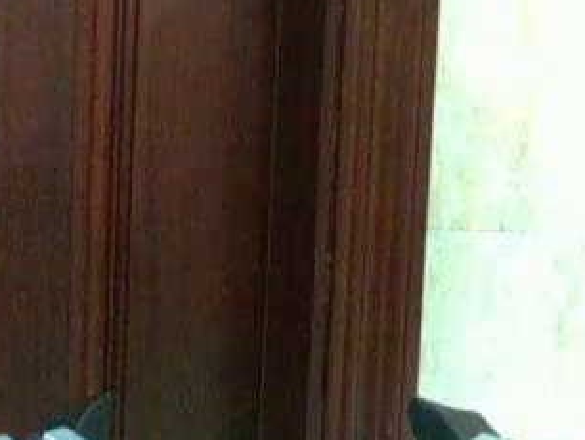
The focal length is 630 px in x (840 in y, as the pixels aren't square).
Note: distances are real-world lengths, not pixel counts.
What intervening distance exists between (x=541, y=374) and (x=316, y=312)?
19.7 cm

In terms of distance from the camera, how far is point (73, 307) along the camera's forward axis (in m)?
0.483

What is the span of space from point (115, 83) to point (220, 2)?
3.90 inches

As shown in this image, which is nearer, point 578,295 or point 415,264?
point 415,264

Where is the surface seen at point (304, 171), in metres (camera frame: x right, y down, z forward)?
(0.008, -0.027, 0.466)

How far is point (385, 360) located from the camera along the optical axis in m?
0.441

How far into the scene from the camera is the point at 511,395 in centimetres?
50.9

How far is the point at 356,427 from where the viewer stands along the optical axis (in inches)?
17.24

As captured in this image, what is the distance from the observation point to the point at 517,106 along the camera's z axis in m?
0.493

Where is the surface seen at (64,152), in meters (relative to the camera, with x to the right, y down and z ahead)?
(-0.180, -0.040, 0.473)

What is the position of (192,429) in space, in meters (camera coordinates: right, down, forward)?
(-0.086, 0.133, 0.523)

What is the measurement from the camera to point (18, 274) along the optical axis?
1.530 feet

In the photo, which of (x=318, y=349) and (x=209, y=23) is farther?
(x=209, y=23)

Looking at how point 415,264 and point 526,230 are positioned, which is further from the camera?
point 526,230

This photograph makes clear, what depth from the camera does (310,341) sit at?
1.481ft

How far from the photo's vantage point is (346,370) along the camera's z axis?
1.438ft

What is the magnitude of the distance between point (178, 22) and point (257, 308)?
190 millimetres

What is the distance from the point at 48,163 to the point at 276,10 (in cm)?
20.7

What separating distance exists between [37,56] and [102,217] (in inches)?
4.17

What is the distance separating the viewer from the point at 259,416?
53.3 cm

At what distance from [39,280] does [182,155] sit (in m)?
0.135
